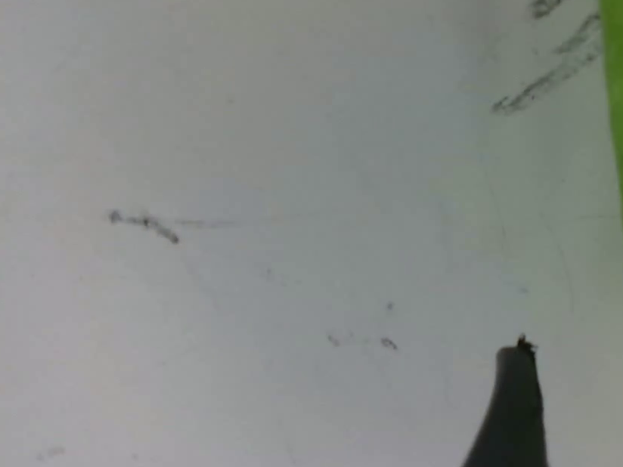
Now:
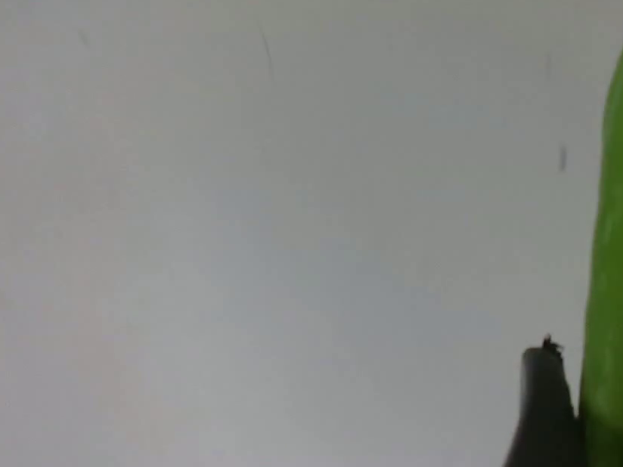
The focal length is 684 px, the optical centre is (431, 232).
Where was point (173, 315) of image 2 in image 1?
out of view
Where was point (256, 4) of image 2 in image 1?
out of view
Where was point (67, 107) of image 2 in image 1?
out of view
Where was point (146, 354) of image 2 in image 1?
out of view
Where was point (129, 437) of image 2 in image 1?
out of view
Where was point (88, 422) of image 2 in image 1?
out of view
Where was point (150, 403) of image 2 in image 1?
out of view
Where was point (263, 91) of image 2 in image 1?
out of view
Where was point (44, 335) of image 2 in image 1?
out of view
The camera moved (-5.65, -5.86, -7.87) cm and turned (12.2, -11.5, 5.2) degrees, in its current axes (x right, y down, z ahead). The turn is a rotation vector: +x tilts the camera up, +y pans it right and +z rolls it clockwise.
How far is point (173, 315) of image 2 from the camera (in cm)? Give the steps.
Match in image 1: out of view, so can't triangulate
Estimated depth: about 27.4 cm
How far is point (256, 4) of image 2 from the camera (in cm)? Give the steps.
Match in image 1: out of view, so can't triangulate
Estimated depth: about 26.1 cm
